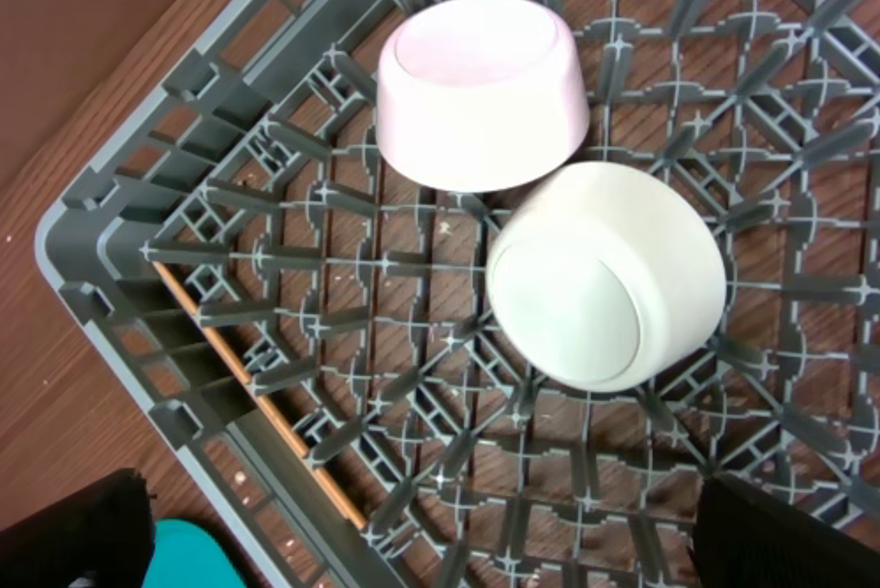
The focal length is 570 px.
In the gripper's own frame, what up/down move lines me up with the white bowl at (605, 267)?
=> down by 0.9 inches
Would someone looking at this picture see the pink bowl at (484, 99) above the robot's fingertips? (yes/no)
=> yes
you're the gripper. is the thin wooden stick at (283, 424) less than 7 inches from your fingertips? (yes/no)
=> no
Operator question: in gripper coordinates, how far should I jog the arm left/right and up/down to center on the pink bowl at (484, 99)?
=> right by 1.1 inches, up by 1.7 inches
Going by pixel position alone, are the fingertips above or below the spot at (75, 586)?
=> above
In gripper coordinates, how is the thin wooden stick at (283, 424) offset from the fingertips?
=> left by 3.8 inches, down by 6.9 inches, forward by 9.7 inches
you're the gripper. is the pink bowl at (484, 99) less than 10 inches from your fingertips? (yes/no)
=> yes
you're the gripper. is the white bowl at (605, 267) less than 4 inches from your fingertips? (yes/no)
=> no
